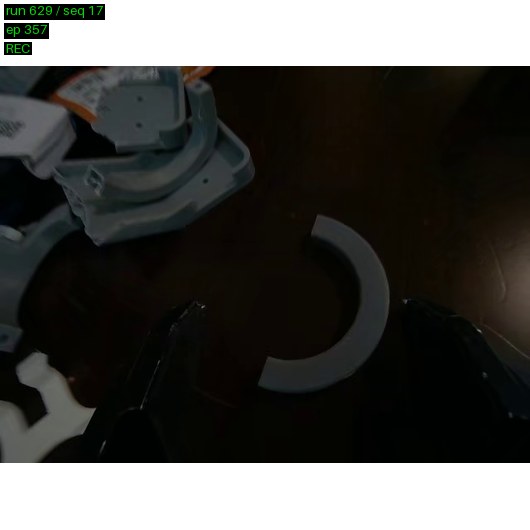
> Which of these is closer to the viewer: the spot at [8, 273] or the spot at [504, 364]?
the spot at [504, 364]
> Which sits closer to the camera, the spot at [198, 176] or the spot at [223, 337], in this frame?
the spot at [223, 337]
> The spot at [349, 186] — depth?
15 centimetres
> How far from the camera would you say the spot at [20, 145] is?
15 centimetres
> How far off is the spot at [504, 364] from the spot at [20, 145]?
19 centimetres
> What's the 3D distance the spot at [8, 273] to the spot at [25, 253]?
1 centimetre
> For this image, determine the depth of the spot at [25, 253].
15 centimetres
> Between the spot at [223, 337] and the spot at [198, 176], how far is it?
8 centimetres
